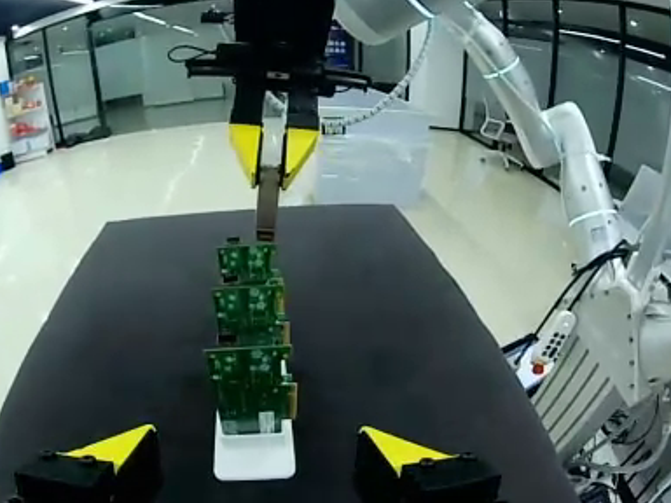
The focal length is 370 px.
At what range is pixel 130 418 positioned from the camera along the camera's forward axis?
0.331 metres

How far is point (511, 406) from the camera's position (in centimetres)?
39.7

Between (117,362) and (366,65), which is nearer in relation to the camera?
(117,362)

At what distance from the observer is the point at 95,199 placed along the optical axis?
2775mm

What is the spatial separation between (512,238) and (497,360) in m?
2.495

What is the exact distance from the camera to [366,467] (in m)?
0.095

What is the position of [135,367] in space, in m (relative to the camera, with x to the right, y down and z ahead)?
(-0.249, 0.144, 0.397)

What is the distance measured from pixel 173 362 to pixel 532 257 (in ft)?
8.538

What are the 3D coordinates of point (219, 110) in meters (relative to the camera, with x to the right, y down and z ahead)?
(-1.620, -2.120, 4.969)

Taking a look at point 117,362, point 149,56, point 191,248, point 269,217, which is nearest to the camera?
point 269,217

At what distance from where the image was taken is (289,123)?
0.761ft

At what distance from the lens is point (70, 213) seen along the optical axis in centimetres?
253.9

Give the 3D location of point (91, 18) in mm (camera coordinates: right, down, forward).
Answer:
(-3413, -3779, 3871)

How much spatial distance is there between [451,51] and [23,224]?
5965mm

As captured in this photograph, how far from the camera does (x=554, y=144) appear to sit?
70.8cm

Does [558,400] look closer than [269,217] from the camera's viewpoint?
No

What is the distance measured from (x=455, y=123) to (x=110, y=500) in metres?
6.223

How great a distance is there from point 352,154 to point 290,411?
7.605 feet

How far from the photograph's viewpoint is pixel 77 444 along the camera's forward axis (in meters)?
0.283

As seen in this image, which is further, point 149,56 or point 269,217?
point 149,56

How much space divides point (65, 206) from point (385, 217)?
3.136 metres

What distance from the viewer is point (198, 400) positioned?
370mm

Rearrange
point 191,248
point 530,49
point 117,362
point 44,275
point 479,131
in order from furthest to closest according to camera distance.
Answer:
1. point 479,131
2. point 530,49
3. point 44,275
4. point 191,248
5. point 117,362
